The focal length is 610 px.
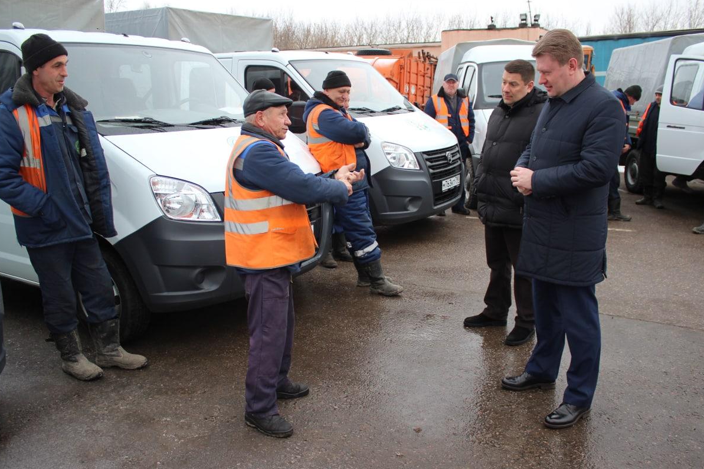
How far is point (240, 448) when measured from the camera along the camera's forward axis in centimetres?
312

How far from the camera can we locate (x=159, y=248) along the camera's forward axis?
3.81 metres

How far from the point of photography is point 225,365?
4.05 meters

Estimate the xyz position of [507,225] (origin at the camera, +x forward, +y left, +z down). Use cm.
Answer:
(422, -108, -7)

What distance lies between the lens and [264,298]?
317cm

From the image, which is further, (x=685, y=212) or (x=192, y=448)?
(x=685, y=212)

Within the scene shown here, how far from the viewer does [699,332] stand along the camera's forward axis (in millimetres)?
4534

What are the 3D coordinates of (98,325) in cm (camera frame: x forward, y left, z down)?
(392, 162, 58)

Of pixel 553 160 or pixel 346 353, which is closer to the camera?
pixel 553 160

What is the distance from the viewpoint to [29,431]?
130 inches

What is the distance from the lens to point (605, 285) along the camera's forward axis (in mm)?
5653

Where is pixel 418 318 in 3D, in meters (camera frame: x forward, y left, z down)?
(4.86, -0.53, 0.67)

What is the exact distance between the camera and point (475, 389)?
12.2 feet

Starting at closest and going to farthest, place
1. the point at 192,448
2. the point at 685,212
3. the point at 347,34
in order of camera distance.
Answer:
the point at 192,448 < the point at 685,212 < the point at 347,34

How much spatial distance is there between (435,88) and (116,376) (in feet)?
39.2

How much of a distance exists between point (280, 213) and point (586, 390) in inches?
74.8

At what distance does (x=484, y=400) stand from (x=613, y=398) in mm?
756

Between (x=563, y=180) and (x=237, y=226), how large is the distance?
5.50 feet

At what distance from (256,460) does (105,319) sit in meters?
1.53

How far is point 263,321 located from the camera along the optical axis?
3190 millimetres

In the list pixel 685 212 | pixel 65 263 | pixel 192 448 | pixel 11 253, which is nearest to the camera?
pixel 192 448

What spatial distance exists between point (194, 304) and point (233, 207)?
1.08 metres

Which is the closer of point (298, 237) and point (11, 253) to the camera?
point (298, 237)
